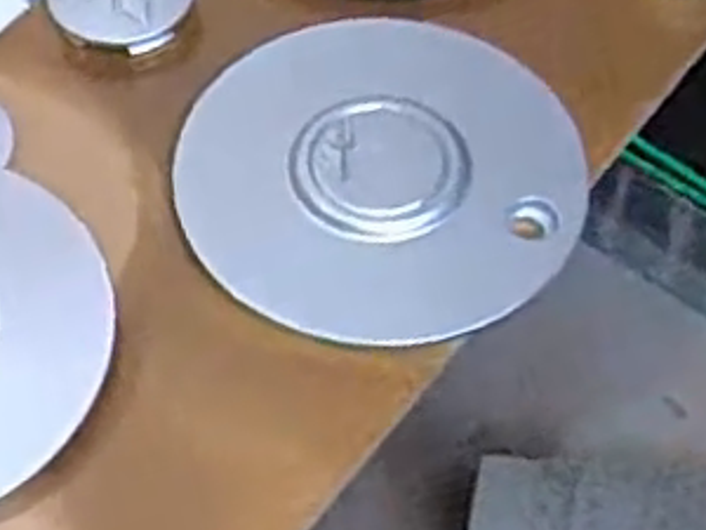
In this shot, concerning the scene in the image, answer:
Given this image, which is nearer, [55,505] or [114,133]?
[55,505]

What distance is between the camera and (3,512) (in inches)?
15.58

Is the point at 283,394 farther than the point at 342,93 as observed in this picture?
No

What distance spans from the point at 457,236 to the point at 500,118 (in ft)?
0.185

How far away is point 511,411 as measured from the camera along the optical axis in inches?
19.40

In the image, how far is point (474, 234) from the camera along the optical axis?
0.453m

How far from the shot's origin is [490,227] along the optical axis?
0.456m

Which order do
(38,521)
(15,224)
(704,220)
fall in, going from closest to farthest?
(38,521)
(15,224)
(704,220)

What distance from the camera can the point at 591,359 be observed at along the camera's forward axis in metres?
0.500

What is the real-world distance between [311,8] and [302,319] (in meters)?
0.147

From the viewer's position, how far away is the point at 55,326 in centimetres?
42.2

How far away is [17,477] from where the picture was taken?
39.5 centimetres

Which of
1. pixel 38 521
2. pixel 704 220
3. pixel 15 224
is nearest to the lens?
pixel 38 521

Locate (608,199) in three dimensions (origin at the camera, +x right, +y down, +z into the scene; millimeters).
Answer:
(97, -25, 509)

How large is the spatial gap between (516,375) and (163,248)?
142 mm

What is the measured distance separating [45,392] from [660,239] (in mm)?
240

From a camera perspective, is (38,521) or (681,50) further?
(681,50)

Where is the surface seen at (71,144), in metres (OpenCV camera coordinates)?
(-0.104, -0.045, 0.481)

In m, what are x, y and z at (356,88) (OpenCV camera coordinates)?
(0.001, -0.065, 0.489)

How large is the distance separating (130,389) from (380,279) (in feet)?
0.299

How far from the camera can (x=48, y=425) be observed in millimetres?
402

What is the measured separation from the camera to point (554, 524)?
1.380 ft

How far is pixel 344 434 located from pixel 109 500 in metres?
0.078
